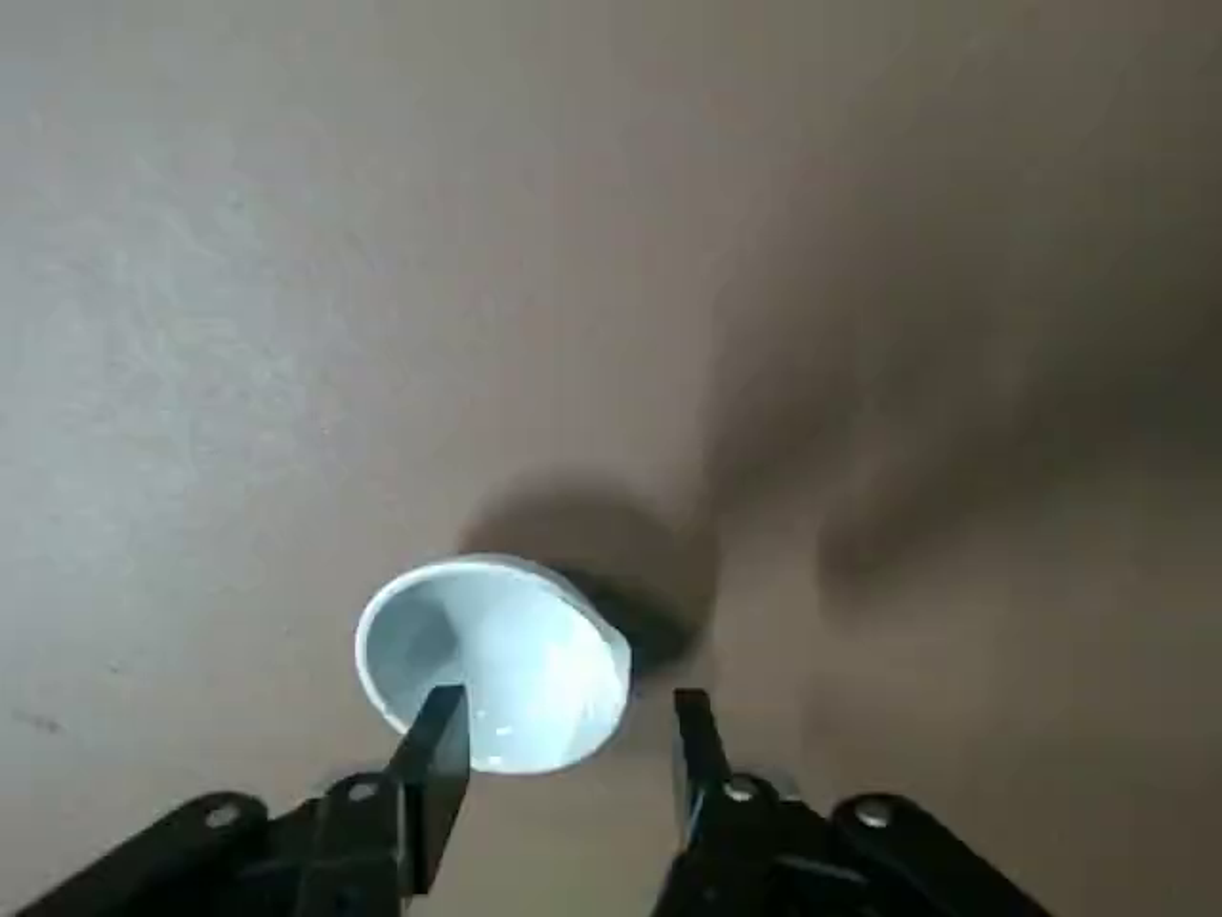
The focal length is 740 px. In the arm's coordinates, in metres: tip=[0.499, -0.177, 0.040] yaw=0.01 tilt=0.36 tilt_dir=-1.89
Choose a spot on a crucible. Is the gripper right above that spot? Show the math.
Crucible: pixel (543, 669)
Going straight down, the gripper lands at: (586, 661)
Error right in the image ≈ -0.012 m
Error up in the image ≈ -0.010 m
Image right, in the arm's axes = (cos(yaw), sin(yaw)) = (cos(0.01), sin(0.01)) = (1.000, 0.010)
Image up, in the arm's axes = (-sin(yaw), cos(yaw)) = (-0.010, 1.000)
Move = error right × image right + error up × image up = -0.012 × (1.000, 0.010) + (-0.010) × (-0.010, 1.000) = (-0.012, -0.010) m
Target = tip + move = (0.499, -0.177) + (-0.012, -0.010) = (0.487, -0.187) m
Distance to move = √((-0.012)² + (-0.010)²) = 0.016 m
Lined up (within 0.02 m)? 0.016 < 0.02, so yes
